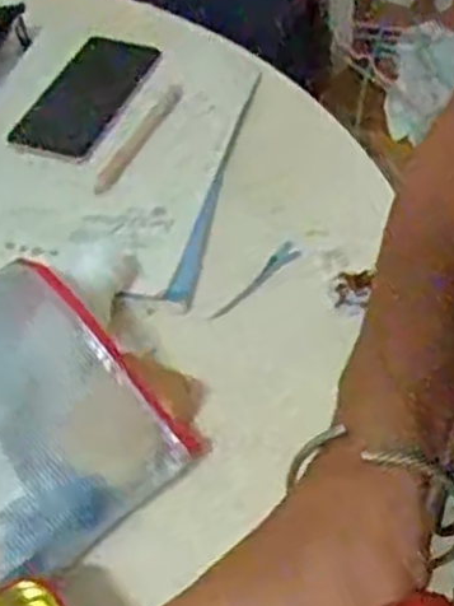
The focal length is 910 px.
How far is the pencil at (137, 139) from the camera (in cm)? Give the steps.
Edges: (180, 88), (94, 192)
Real size across the view ≈ 11.6 cm
Size in the image = √((180 - 94)² + (192 - 88)²) = 135 px
Distance = focal length · real size / size in the image = 910 · 11.6 / 135 = 78.2 cm
